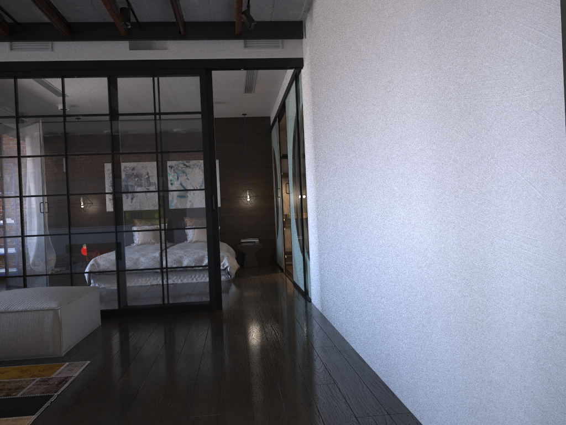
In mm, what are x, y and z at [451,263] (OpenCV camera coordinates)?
(594, 167, 1724)

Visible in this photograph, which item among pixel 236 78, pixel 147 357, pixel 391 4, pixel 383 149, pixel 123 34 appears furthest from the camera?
pixel 236 78

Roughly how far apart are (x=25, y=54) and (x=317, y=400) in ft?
13.7

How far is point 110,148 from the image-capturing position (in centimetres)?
470

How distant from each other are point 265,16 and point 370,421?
3.64 m

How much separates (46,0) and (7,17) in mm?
655

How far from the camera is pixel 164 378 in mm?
2823

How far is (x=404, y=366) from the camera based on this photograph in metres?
2.27

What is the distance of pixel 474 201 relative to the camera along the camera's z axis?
5.06ft

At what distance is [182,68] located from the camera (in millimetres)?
4740

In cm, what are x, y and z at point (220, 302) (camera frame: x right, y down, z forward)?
(-62, 85, 484)

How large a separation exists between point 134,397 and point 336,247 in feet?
5.84

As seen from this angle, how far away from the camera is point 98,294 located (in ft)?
14.4

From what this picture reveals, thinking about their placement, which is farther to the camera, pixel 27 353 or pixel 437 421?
pixel 27 353

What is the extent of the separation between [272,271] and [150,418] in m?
5.55

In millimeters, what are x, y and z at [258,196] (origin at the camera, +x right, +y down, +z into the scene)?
(-455, -350, 9060)

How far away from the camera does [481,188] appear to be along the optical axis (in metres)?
1.50

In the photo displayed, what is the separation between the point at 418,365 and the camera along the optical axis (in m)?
2.09

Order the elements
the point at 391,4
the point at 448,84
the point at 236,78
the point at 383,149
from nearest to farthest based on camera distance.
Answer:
1. the point at 448,84
2. the point at 391,4
3. the point at 383,149
4. the point at 236,78

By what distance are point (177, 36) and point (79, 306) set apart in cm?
254

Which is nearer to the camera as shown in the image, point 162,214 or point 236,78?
point 162,214

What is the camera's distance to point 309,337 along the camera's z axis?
3598mm

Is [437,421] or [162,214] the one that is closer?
[437,421]
